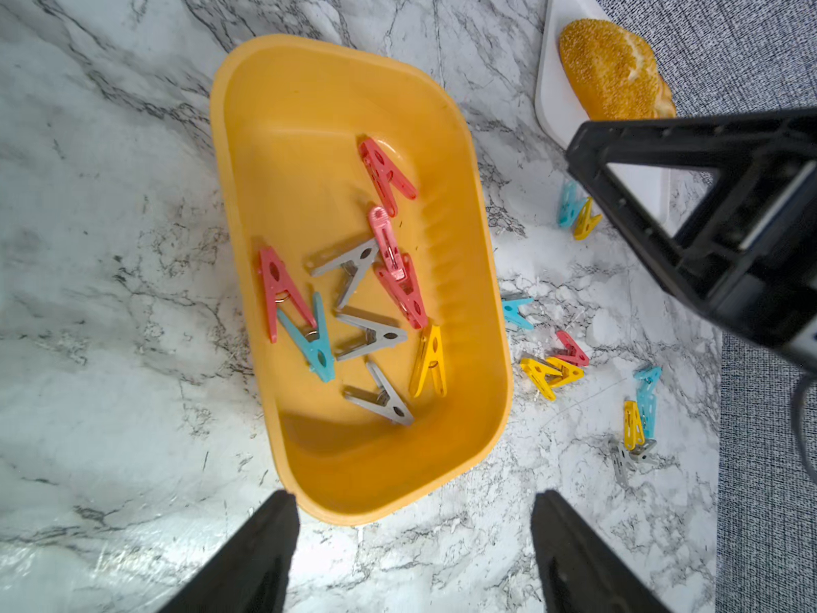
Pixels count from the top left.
A horizontal line sweeps up the photo from the bottom edge. Which of the red clothespin at 386,175 or the yellow clothespin at 430,341 does it touch first? the yellow clothespin
Reading the photo as a north-up map, which of the red clothespin at 386,175 or the teal clothespin at 314,348 would you reach first when walking in from its northern edge? the red clothespin
